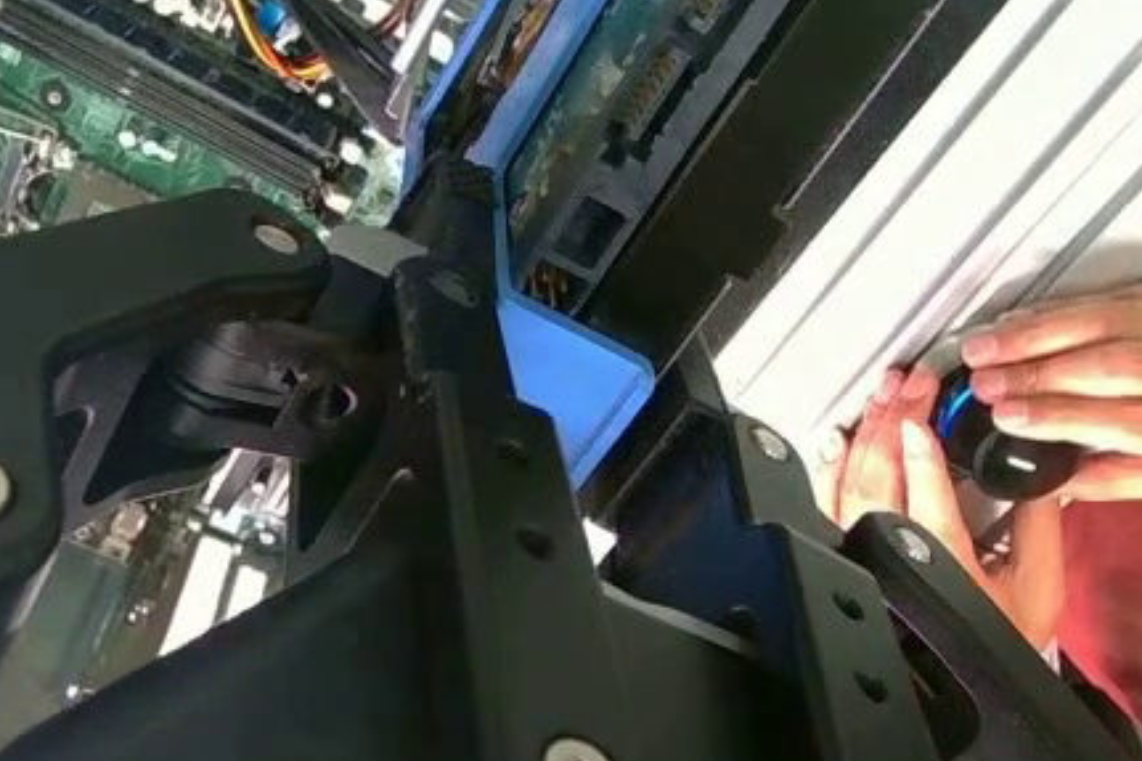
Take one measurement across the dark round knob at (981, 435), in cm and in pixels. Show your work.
Real span ≈ 5.9 cm
Opposite edges: (937, 405), (1057, 488)
Apparent span = √((1057 − 937)² + (488 − 405)²) = 146 px
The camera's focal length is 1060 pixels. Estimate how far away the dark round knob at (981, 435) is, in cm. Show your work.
Distance from the camera = focal length × real span / apparent span = 1060 × 5.9 / 146 = 42.8 cm
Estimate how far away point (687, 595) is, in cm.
11.3
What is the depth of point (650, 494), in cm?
13.1
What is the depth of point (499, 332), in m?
0.112
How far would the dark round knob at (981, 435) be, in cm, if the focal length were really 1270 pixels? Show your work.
Distance from the camera = focal length × real span / apparent span = 1270 × 5.9 / 146 = 51.3 cm
